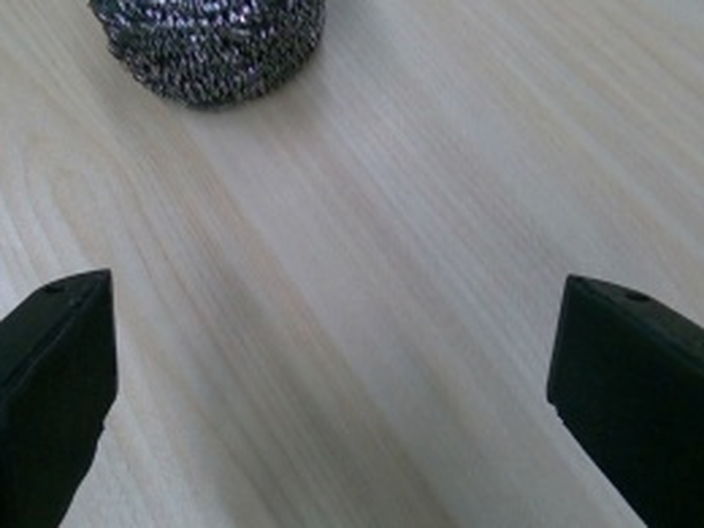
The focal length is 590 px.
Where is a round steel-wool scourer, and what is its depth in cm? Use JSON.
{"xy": [207, 1], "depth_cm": 12.6}
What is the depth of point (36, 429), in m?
0.069
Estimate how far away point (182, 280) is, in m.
0.146
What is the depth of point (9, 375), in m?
0.066
